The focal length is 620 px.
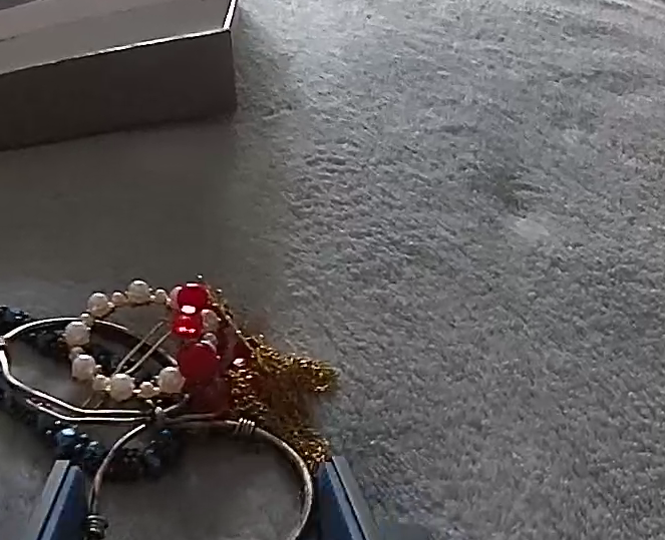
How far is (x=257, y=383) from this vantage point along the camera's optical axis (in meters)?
0.14

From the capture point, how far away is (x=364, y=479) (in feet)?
0.40

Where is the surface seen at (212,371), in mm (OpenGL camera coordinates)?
(-27, -23, -136)

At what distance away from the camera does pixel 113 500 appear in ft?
0.39

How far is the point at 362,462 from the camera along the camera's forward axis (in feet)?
0.41

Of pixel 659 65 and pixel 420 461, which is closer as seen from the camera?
pixel 420 461

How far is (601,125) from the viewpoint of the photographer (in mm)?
227

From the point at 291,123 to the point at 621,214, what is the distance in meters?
0.13

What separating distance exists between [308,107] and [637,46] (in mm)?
195

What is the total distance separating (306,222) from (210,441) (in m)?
0.08

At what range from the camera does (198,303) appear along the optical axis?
146mm

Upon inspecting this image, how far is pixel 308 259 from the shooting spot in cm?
17.4

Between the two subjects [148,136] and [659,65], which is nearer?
[148,136]

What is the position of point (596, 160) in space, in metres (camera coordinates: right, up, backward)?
(0.097, 0.040, -0.209)

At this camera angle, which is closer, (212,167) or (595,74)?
(212,167)

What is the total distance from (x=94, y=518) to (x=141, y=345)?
5.3 cm

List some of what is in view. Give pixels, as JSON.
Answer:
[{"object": "silver bangle", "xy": [204, 523]}]

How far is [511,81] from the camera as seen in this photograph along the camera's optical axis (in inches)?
10.00
